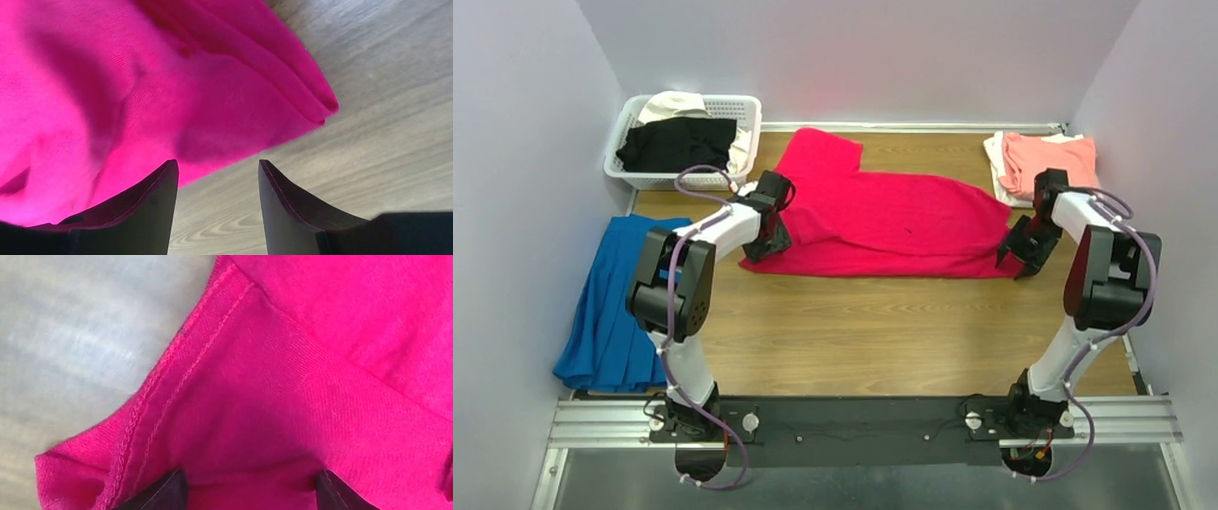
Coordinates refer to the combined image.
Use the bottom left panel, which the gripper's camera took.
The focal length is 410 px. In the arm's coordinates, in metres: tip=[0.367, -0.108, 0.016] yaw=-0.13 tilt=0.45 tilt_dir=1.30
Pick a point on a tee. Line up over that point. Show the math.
Tee: pixel (346, 363)
Going straight down, the gripper lands at: (248, 477)
Gap right in the image ~ 0.034 m
Gap up in the image ~ 0.044 m
Image right, in the arm's axes = (cos(yaw), sin(yaw)) = (cos(-0.13), sin(-0.13)) = (0.992, -0.130)
Image up, in the arm's axes = (-sin(yaw), cos(yaw)) = (0.130, 0.992)
Move = gap right * image right + gap up * image up = 0.034 * (0.992, -0.130) + 0.044 * (0.130, 0.992) = (0.039, 0.039) m
New position = tip + move = (0.367, -0.108) + (0.039, 0.039) = (0.406, -0.069) m
Distance to move = sqrt(0.039**2 + 0.039**2) = 0.055 m
Already lined up (within 0.02 m)? 0.055 >= 0.02, so no
